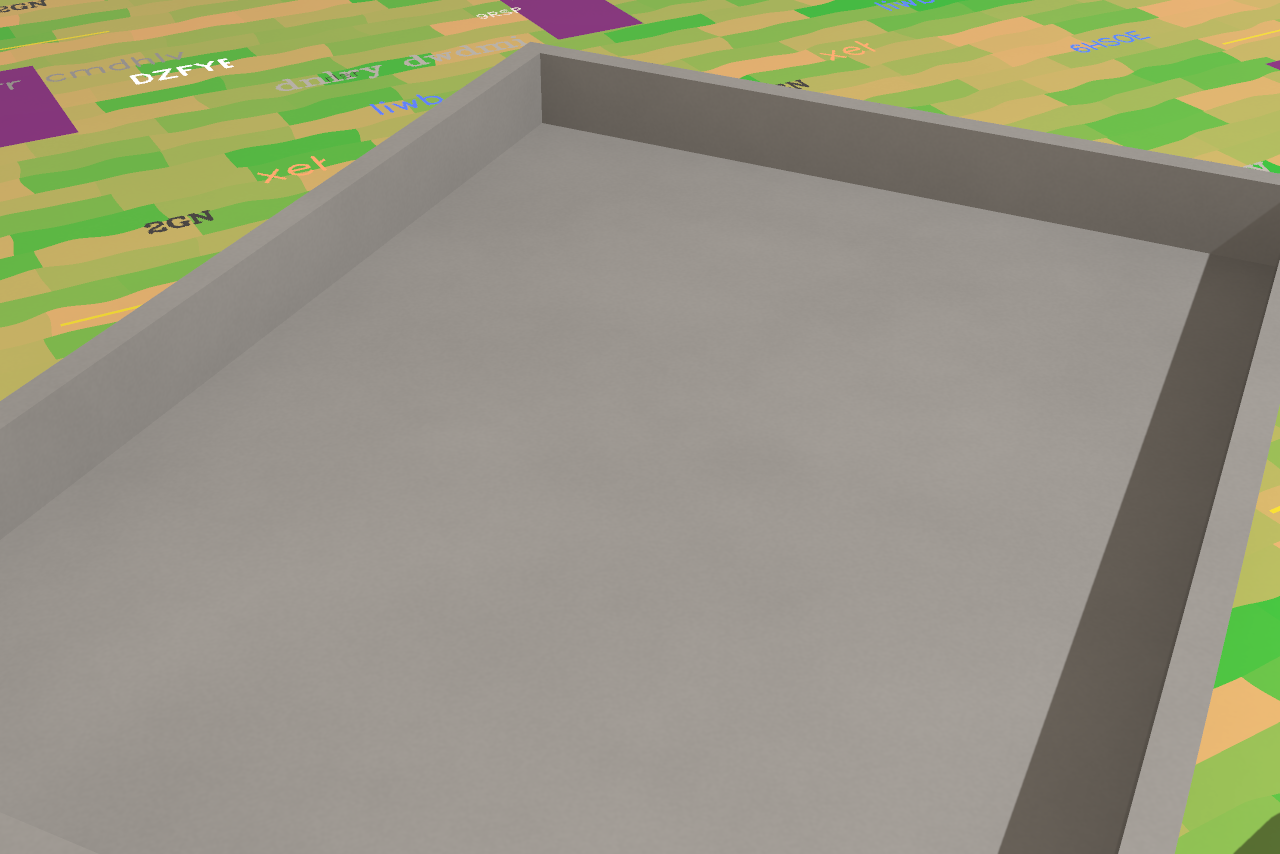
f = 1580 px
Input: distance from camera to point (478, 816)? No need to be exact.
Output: 8 inches
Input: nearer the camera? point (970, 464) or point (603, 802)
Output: point (603, 802)
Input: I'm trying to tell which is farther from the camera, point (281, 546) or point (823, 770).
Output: point (281, 546)
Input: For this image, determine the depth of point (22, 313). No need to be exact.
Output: 12 inches
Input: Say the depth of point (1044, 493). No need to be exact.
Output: 10 inches
